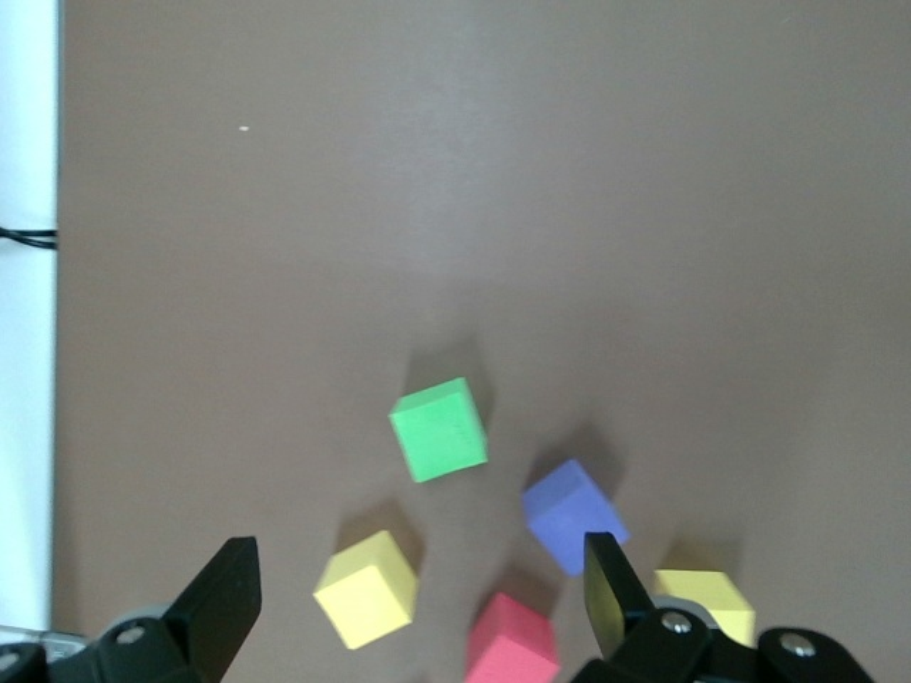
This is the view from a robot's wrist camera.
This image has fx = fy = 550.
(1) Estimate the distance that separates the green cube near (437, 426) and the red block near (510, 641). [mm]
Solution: 198
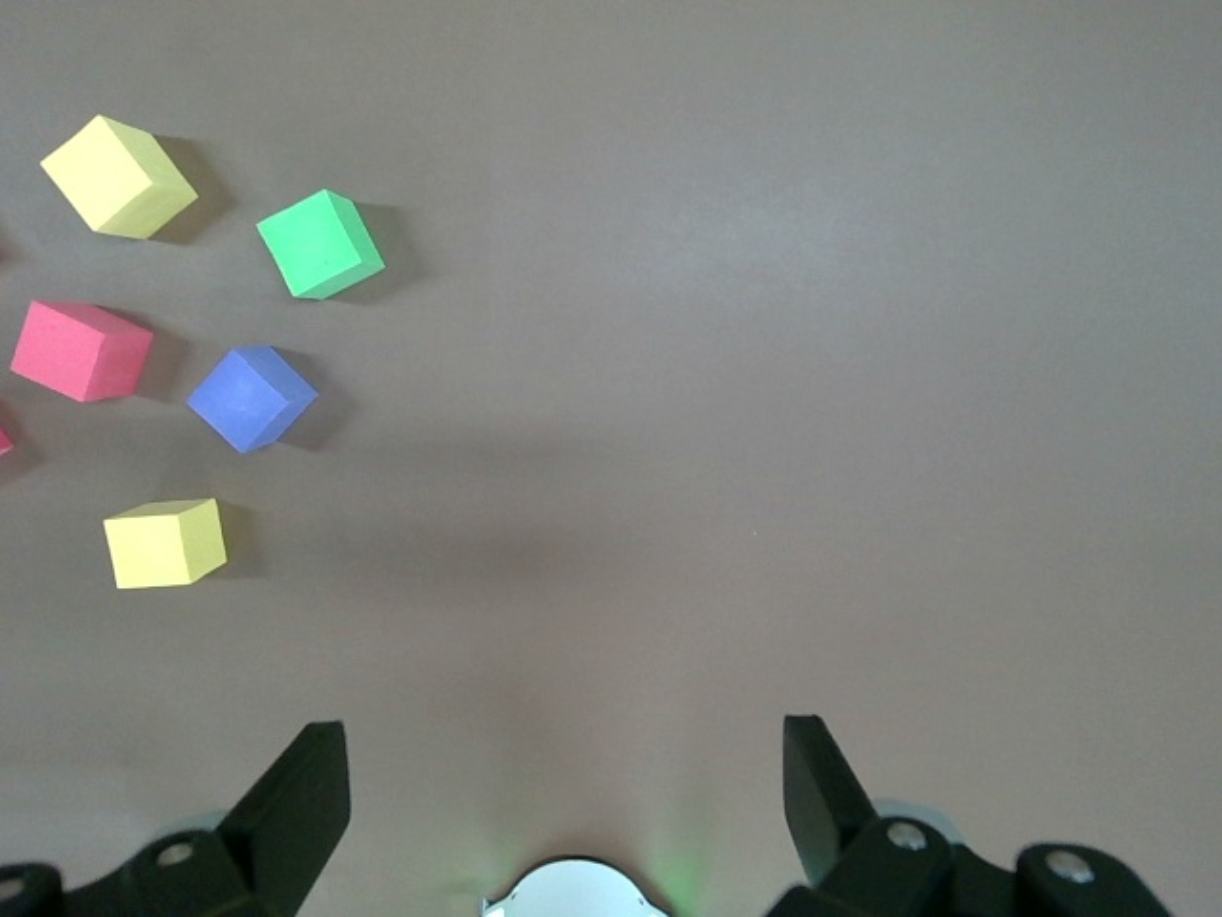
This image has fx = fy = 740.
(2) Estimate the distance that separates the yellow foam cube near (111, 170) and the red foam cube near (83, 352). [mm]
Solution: 140
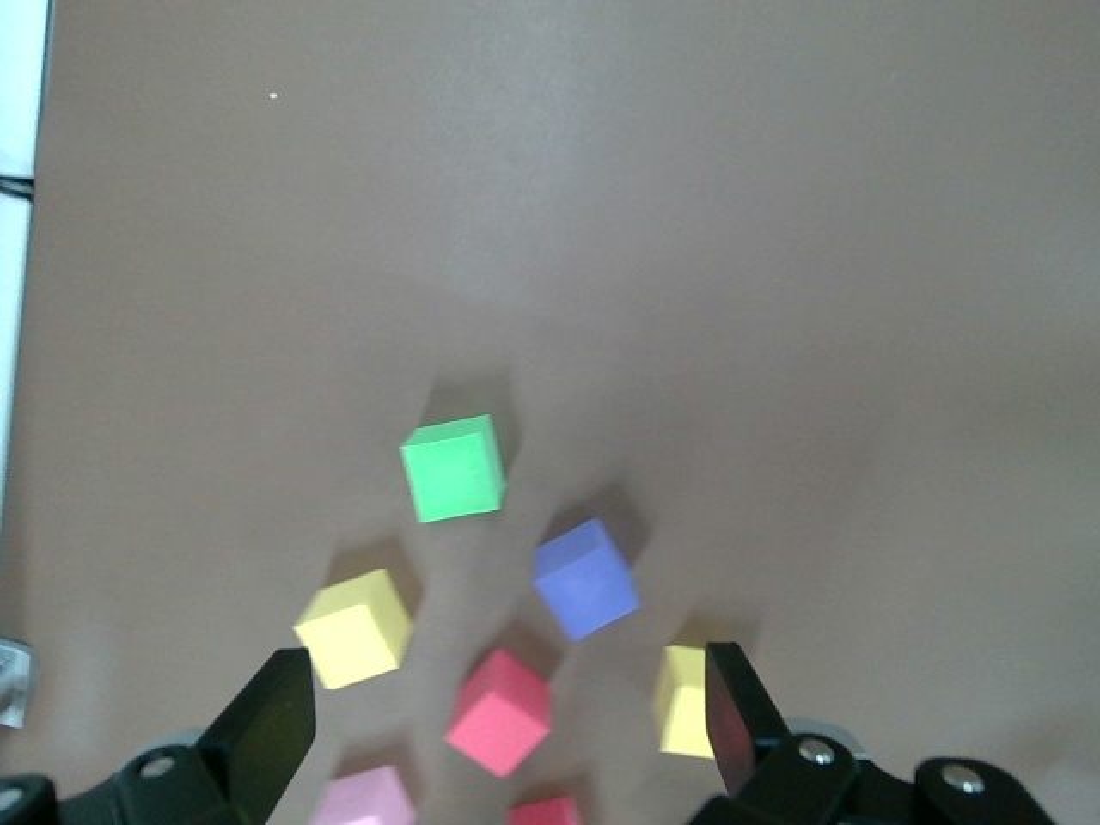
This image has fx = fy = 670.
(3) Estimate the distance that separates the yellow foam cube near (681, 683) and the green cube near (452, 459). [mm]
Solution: 259
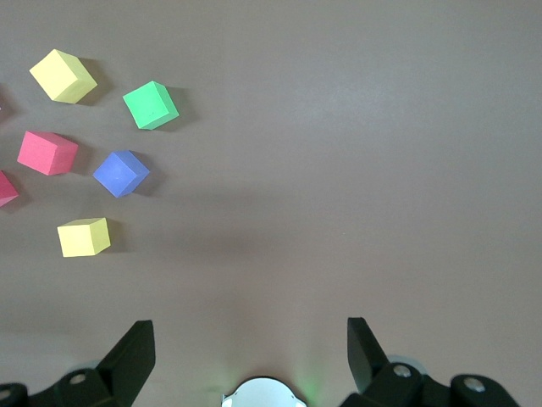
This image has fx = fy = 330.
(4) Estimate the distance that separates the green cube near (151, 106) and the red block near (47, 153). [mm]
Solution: 209
